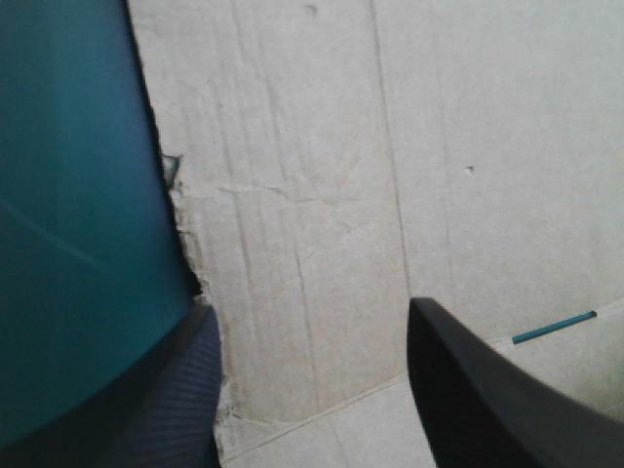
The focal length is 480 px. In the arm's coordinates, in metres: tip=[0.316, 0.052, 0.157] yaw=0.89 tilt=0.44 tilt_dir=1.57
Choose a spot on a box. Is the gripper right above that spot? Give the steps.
Box: pixel (390, 146)
Spot straight below the gripper: (241, 271)
Error right in the image ≈ 0.070 m
Error up in the image ≈ 0.050 m
Image right, in the arm's axes = (cos(yaw), sin(yaw)) = (cos(0.89), sin(0.89)) = (0.629, 0.777)
Image up, in the arm's axes = (-sin(yaw), cos(yaw)) = (-0.777, 0.629)
Move = error right × image right + error up × image up = 0.070 × (0.629, 0.777) + 0.050 × (-0.777, 0.629) = (0.005, 0.086) m
Target = tip + move = (0.316, 0.052) + (0.005, 0.086) = (0.321, 0.138) m
Length of the move = √(0.005² + 0.086²) = 0.086 m
Lined up (within 0.02 m)? 0.086 ≥ 0.02, so no
